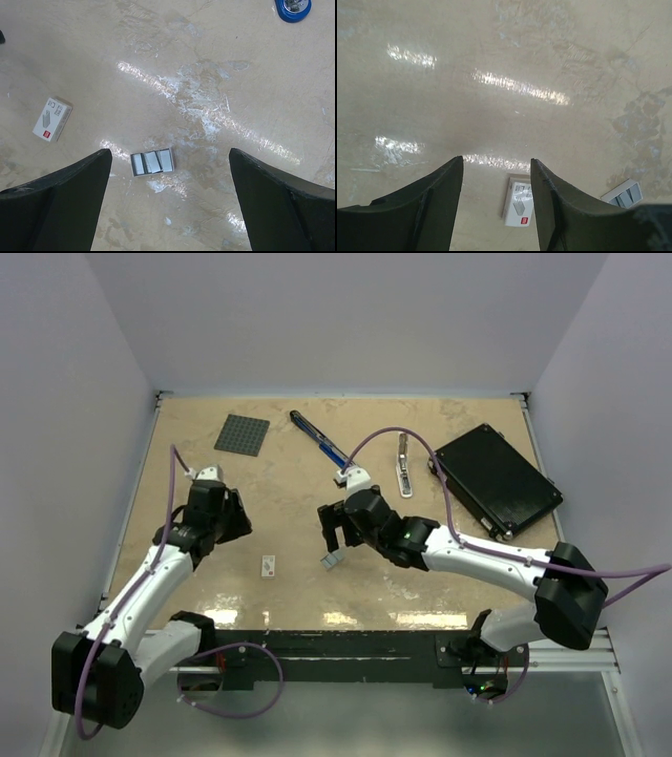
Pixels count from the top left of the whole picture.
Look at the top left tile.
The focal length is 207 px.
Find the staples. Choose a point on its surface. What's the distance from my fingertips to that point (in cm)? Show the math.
Where the fingertips would meet: at (169, 153), depth ≈ 14.9 cm
Staples: at (152, 162), depth ≈ 25.8 cm
Forward = object depth − fingertip depth = 25.8 − 14.9 = 10.9 cm
Right of the fingertips ≈ -2.3 cm
Down from the fingertips ≈ 2.5 cm
Distance = √(forward² + right² + down²) = √(10.9² + (-2.3)² + 2.5²) = 11.4 cm
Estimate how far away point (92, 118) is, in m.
0.28
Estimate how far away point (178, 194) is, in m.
0.27
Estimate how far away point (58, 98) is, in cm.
29.2
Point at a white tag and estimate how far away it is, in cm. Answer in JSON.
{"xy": [51, 119], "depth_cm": 27.5}
